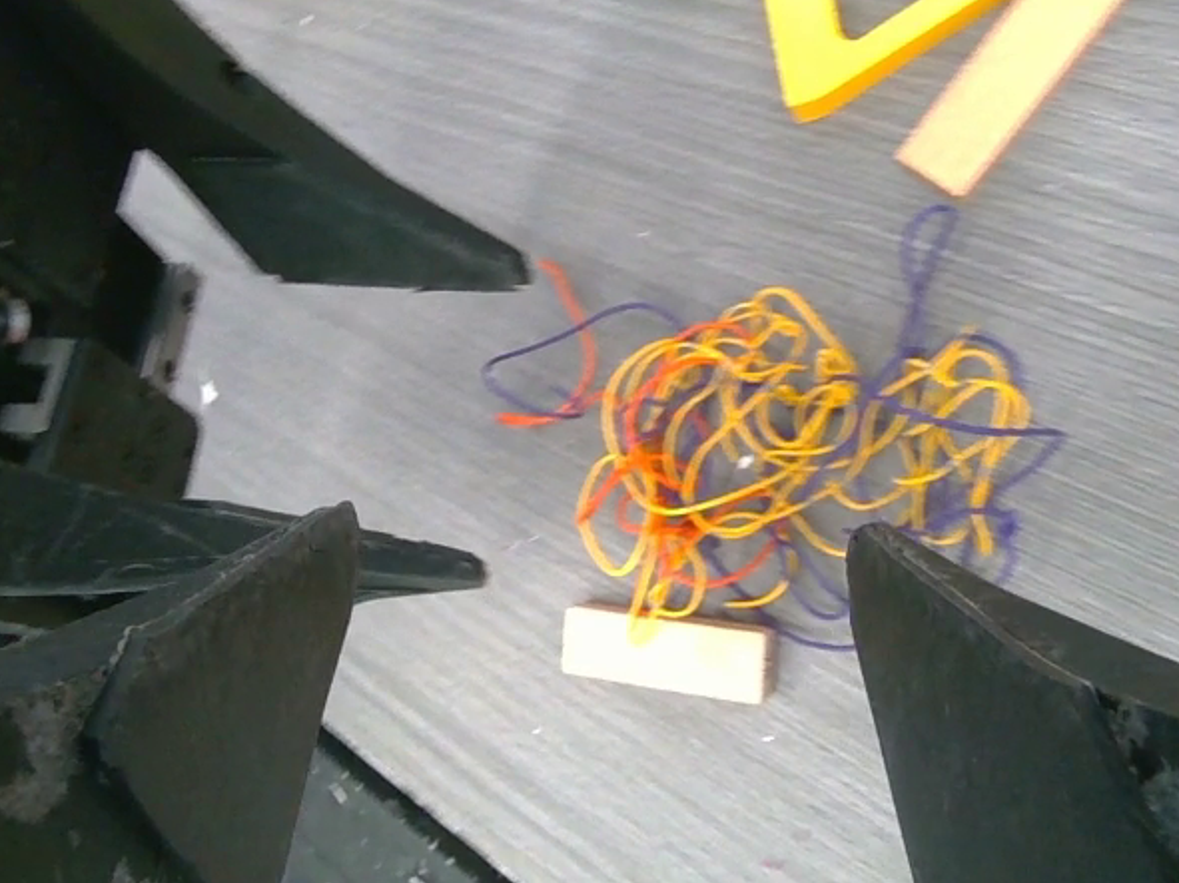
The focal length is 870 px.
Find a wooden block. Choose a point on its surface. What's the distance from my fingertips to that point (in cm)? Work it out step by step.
Where the fingertips would meet: at (597, 537), depth: about 14.9 cm
Wooden block: at (1054, 18), depth: about 26.3 cm
Ahead = object depth - fingertip depth = 26.3 - 14.9 = 11.4 cm
Right of the fingertips: about 13.8 cm
Down from the fingertips: about -14.7 cm
Distance = sqrt(ahead^2 + right^2 + down^2) = sqrt(11.4^2 + 13.8^2 + (-14.7)^2) = 23.2 cm
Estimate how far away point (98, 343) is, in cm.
18.0
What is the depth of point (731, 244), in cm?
31.8
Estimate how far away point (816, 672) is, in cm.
29.6
